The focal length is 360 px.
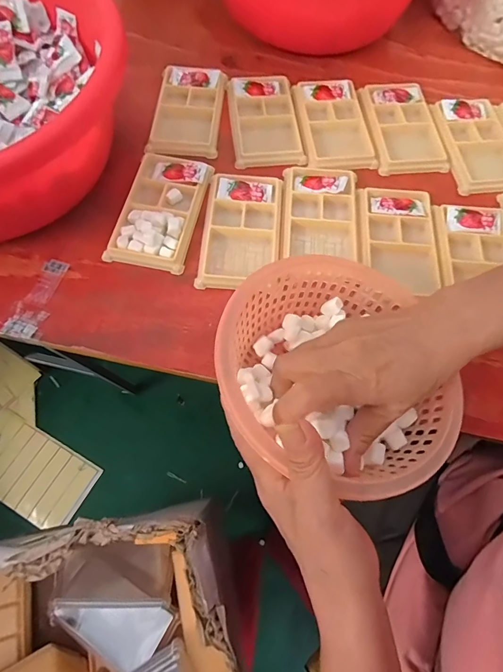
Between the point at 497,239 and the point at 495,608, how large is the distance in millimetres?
324

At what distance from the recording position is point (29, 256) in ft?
1.169

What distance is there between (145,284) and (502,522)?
15.00 inches

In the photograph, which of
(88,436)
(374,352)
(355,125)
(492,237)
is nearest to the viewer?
(374,352)

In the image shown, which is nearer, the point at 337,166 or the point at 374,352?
the point at 374,352

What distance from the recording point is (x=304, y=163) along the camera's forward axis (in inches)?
16.19

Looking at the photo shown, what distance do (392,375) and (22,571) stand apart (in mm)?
303

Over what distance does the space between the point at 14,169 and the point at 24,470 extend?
85.0cm

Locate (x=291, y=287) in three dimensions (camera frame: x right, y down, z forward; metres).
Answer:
(0.032, -0.039, 0.295)

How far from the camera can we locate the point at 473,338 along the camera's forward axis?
227 millimetres

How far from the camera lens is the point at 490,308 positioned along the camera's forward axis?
0.230 metres

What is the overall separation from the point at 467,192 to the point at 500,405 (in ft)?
0.763

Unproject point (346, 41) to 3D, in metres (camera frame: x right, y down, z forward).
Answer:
(0.116, -0.362, 0.446)

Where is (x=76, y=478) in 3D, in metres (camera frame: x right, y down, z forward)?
(-0.426, 0.347, 0.880)

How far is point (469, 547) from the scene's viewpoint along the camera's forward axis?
299 mm

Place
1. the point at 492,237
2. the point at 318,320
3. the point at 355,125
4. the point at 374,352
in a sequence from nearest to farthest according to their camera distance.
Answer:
the point at 374,352 → the point at 318,320 → the point at 492,237 → the point at 355,125

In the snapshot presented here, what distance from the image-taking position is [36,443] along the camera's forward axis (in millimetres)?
906

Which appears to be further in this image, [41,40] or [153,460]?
[153,460]

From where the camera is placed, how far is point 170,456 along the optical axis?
92.2 centimetres

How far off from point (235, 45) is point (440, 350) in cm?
48.1

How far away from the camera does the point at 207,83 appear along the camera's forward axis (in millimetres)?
437

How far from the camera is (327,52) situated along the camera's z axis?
0.463 metres

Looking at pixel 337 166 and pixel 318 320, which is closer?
pixel 318 320
